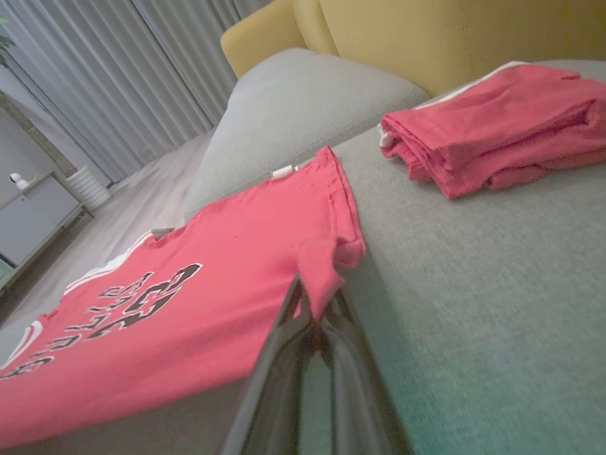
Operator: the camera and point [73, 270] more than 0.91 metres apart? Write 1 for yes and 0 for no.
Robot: 1
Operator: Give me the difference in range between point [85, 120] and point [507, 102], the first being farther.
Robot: 3.21 metres
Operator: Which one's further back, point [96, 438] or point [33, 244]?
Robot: point [33, 244]
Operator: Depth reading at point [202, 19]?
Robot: 3.09 metres
